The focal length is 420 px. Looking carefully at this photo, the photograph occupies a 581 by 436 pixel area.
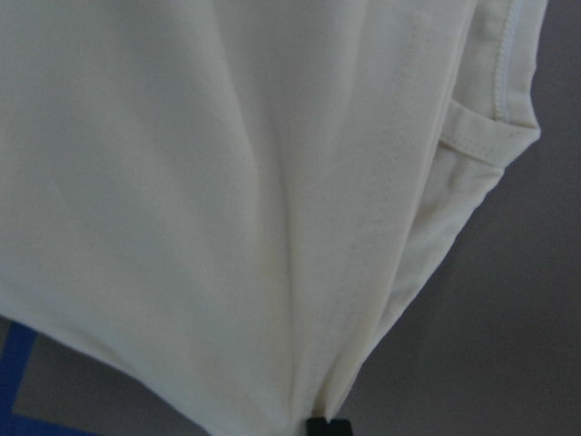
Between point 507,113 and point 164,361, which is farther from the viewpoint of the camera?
point 507,113

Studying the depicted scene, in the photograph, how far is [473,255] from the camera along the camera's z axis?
0.19 m

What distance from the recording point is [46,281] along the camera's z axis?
154mm

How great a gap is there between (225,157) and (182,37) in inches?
1.87

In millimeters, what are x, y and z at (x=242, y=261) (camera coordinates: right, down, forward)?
(-19, 17, 162)

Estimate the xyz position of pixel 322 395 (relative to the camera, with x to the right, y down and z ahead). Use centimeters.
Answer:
(1.2, 6.7, 15.6)

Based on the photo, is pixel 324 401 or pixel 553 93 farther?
pixel 553 93

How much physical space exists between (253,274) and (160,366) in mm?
50

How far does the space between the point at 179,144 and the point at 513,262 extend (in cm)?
15.6

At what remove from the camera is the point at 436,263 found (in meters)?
0.18

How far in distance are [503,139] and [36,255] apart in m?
0.19

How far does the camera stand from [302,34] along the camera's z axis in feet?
0.54

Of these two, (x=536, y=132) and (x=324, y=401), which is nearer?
(x=324, y=401)

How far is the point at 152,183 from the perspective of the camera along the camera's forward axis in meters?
0.16

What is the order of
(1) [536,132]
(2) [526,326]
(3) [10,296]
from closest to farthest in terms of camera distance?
(3) [10,296] → (1) [536,132] → (2) [526,326]

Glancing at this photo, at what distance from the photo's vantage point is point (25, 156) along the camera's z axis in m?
0.16

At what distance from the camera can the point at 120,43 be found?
157mm

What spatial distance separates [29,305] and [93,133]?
0.07 m

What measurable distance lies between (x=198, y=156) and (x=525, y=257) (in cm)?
15.3

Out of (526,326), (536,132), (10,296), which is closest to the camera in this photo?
(10,296)

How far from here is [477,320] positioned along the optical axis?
0.19 meters

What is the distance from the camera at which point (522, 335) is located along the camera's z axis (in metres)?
0.20

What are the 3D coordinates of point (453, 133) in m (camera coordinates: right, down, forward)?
(0.068, -0.035, 0.177)
